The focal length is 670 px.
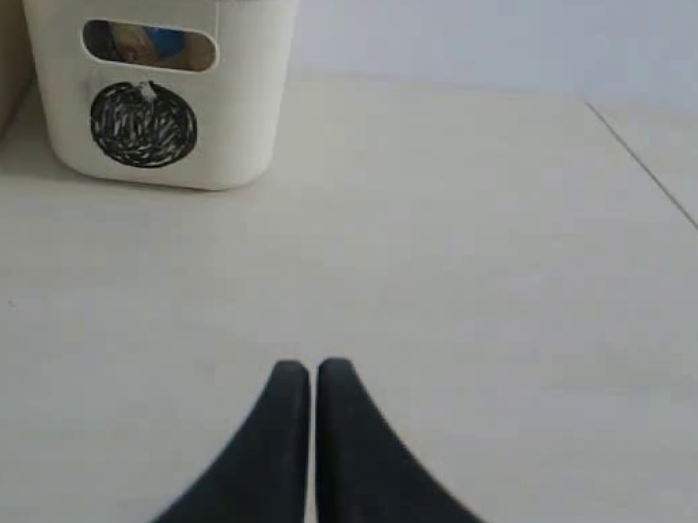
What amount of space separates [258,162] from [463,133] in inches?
8.52

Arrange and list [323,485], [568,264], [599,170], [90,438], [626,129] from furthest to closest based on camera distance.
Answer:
1. [626,129]
2. [599,170]
3. [568,264]
4. [90,438]
5. [323,485]

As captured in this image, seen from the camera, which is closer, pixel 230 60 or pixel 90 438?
pixel 90 438

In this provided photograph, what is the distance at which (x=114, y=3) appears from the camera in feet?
1.205

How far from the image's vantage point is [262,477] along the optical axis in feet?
0.260

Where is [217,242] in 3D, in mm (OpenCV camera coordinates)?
(-85, -12, 428)

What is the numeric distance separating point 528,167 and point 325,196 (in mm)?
189

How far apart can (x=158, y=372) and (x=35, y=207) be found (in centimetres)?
16.6

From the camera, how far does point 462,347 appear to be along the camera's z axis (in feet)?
1.266

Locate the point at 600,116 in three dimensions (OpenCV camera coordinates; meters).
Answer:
(0.252, -0.146, 0.679)

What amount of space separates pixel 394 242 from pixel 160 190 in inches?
6.57

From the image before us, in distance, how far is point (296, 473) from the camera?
0.082 meters

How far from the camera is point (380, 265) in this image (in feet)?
1.424

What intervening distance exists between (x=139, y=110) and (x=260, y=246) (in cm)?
11.6

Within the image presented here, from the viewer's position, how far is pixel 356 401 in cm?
10.0

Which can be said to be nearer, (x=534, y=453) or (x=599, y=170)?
(x=534, y=453)

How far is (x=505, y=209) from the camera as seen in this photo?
1.674 ft

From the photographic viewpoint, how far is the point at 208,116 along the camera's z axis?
0.423m

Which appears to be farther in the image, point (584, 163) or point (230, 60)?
point (584, 163)

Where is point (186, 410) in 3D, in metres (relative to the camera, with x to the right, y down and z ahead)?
(-0.078, 0.072, 0.324)

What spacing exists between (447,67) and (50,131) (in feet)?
1.272

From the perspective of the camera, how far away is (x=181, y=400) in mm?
328

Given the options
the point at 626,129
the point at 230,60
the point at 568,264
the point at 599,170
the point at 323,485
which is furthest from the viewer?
the point at 626,129
